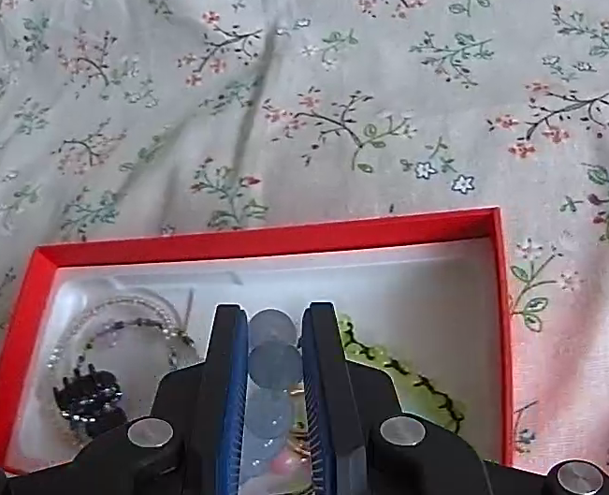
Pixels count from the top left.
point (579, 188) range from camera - 22 centimeters
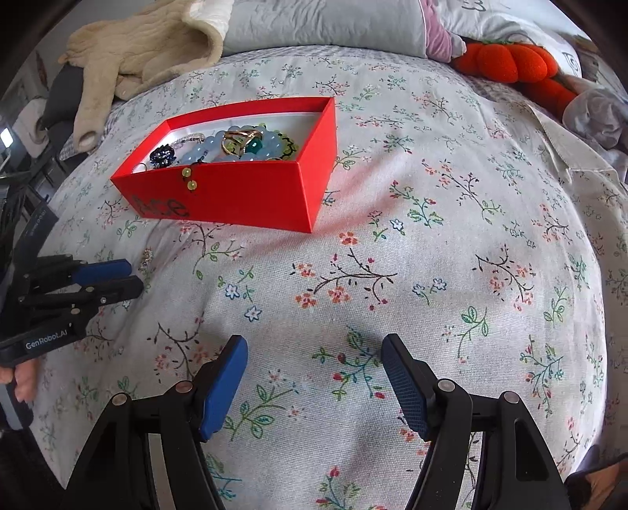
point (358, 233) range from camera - 15 centimeters
